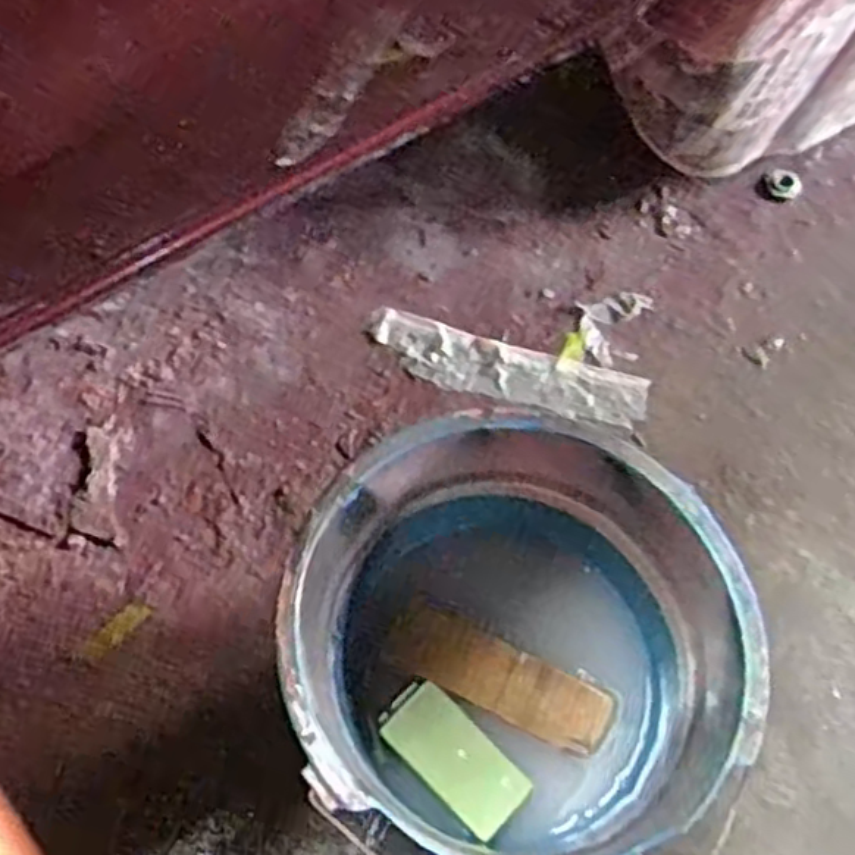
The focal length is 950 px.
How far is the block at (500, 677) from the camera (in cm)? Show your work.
Endpoints: (392, 623), (608, 733)
Real size ≈ 17.0 cm
Size in pixels = √((608 − 392)² + (733 − 623)²) = 242 px
Distance from the camera = focal length × real size ÷ size in pixels = 950 × 17.0 ÷ 242 = 66.7 cm
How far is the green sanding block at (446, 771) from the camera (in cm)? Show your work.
Endpoints: (396, 697), (511, 816)
Real size ≈ 11.0 cm
Size in pixels = √((511 − 396)² + (816 − 697)²) = 165 px
Distance from the camera = focal length × real size ÷ size in pixels = 950 × 11.0 ÷ 165 = 63.3 cm
